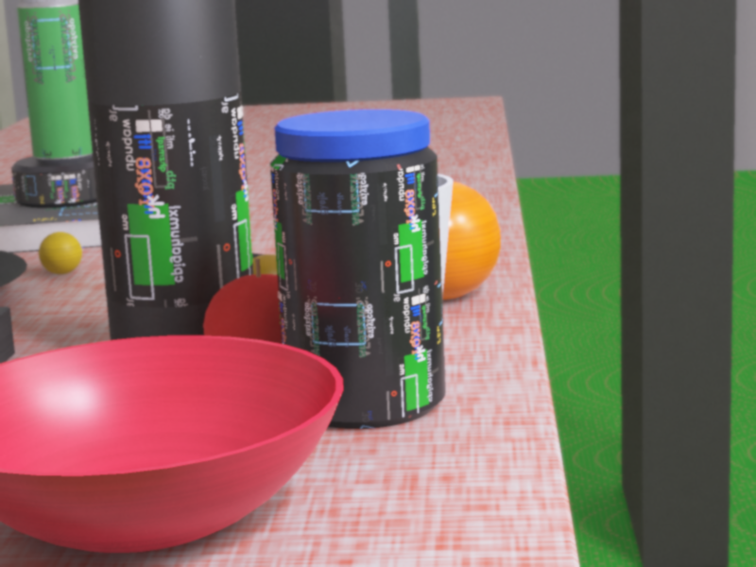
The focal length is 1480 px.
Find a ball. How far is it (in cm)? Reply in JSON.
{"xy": [60, 252], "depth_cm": 108.3}
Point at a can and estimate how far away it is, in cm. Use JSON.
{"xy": [53, 183], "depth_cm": 122.3}
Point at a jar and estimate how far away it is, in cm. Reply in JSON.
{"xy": [362, 258], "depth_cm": 71.8}
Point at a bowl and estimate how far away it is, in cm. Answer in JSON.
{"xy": [155, 426], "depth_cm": 71.3}
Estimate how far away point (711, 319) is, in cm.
207.8
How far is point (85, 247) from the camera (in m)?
1.19
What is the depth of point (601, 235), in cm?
432.0
